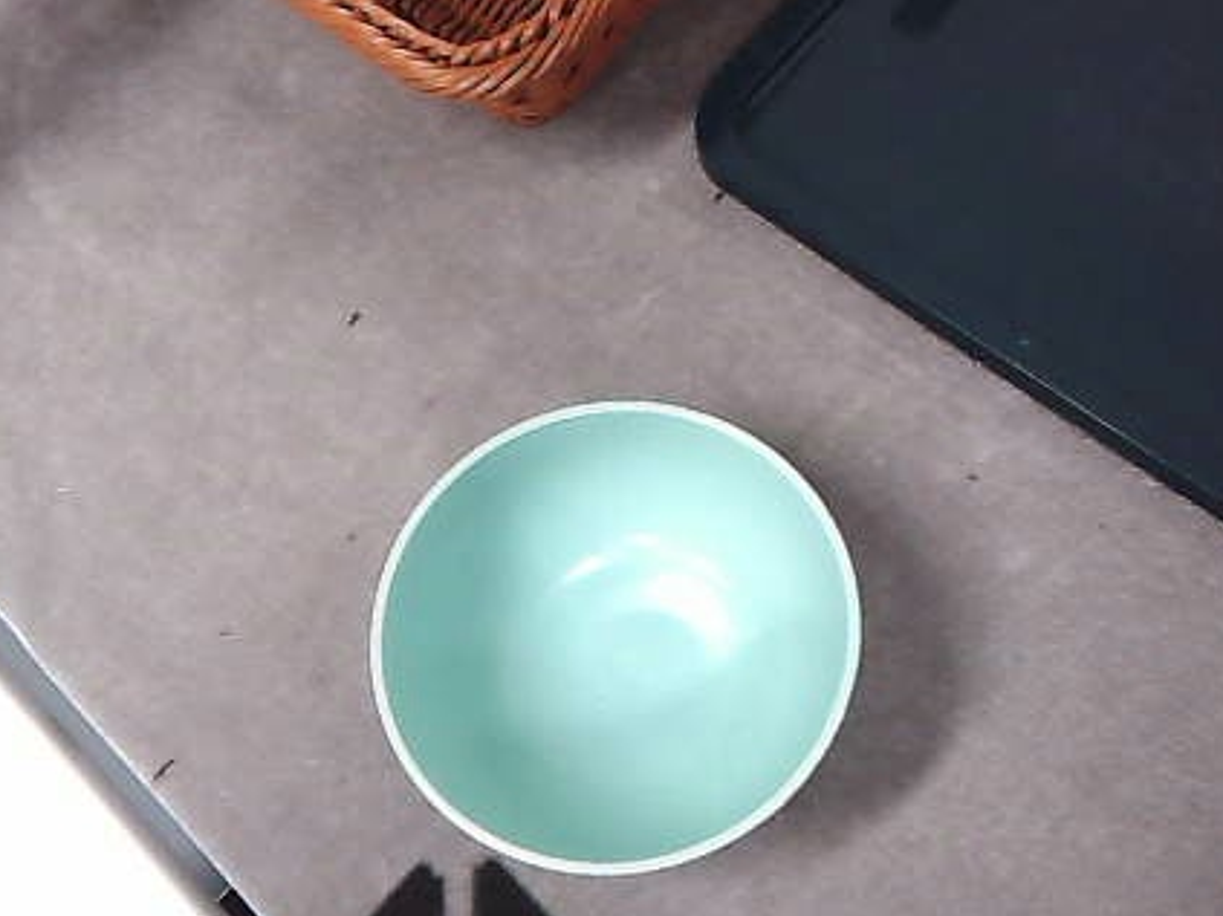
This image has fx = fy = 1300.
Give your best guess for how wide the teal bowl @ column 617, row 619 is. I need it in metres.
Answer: Somewhere near 0.117 m.
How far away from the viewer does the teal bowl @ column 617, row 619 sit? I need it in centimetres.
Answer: 37.2 cm, roughly.
